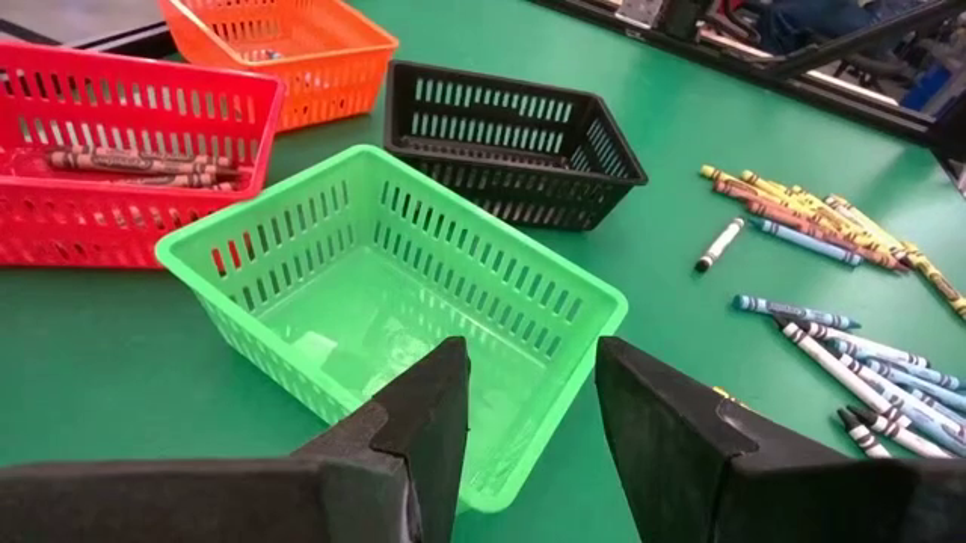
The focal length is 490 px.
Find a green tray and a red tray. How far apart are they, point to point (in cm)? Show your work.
Green tray: pixel (394, 287), depth ~ 26.0 cm
Red tray: pixel (91, 106), depth ~ 26.0 cm
Difference across the image ~ 19.1 cm
Depth difference = 26.0 - 26.0 = 0.0 cm
Total distance = sqrt(difference across the image**2 + depth difference**2) = sqrt(19.1**2 + 0.0**2) = 19.1 cm
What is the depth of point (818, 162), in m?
0.533
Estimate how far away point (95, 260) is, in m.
0.223
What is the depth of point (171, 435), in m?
0.186
